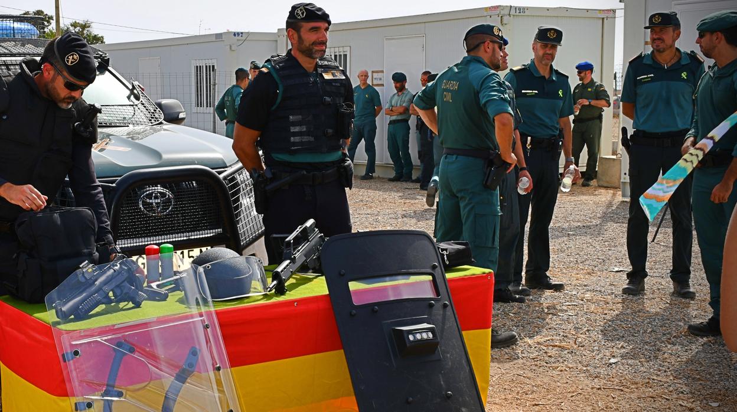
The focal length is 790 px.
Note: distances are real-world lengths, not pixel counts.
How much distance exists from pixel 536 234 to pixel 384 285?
358 cm

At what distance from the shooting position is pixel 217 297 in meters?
3.03

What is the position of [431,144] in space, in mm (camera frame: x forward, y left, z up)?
(13453, -1073, 1053)

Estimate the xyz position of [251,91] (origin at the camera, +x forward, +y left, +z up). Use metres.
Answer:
(4.32, 0.64, 0.63)

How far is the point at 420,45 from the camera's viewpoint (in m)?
14.1

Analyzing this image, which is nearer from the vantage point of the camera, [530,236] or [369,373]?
[369,373]

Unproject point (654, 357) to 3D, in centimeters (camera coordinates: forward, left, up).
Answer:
(482, -175, -93)

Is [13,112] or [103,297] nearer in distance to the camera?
[103,297]

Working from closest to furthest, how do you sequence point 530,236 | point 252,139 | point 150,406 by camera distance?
point 150,406 < point 252,139 < point 530,236

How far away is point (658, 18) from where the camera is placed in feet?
19.8

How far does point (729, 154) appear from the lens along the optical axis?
5.07 m

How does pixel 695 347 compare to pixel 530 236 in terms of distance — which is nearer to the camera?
pixel 695 347

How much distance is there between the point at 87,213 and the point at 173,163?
4.96 feet

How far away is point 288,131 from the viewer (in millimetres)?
4367

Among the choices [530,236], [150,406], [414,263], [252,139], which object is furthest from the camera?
[530,236]

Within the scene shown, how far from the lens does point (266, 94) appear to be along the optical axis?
4312 millimetres

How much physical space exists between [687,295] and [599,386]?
7.12ft

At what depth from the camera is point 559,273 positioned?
7.15 m

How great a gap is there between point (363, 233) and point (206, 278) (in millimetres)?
647

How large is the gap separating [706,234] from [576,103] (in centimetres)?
872

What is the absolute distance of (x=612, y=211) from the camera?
10.9 m

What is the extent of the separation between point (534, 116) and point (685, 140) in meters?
1.15

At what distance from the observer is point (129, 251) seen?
176 inches
